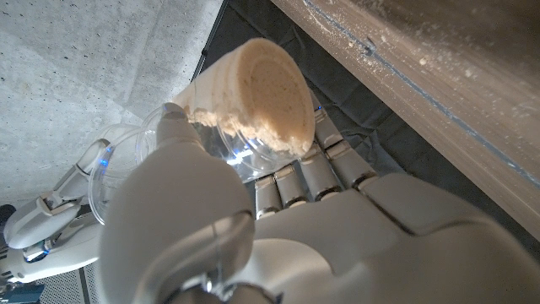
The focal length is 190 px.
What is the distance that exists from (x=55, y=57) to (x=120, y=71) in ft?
0.61

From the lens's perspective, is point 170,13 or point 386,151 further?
point 170,13

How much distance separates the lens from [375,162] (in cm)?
47.1

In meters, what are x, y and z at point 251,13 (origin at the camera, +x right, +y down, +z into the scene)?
(-0.060, -0.520, 0.745)

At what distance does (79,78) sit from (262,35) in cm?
72.8

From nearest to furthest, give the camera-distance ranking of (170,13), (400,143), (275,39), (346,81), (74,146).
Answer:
(400,143) < (346,81) < (275,39) < (170,13) < (74,146)

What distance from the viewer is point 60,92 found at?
0.73 metres

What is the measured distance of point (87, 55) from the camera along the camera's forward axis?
2.294 ft

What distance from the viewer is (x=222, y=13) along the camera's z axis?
84.4 centimetres

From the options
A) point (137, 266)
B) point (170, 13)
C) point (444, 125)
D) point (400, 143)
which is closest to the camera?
point (137, 266)

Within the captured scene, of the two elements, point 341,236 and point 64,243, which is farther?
point 64,243

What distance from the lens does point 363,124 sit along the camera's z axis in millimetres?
492

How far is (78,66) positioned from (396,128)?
1080mm

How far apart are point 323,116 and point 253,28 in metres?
0.76

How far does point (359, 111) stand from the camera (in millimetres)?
500

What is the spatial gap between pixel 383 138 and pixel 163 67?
37.70 inches

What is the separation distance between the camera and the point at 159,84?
950 mm

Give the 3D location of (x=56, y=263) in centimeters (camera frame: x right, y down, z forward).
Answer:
(-21.7, 10.2, 19.5)

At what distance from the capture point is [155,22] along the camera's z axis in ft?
2.46

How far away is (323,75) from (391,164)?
0.30 m

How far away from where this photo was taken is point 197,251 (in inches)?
1.77

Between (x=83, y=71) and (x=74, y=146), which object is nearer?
(x=83, y=71)

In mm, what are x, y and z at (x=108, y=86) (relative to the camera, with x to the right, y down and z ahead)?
(-686, -281, 816)
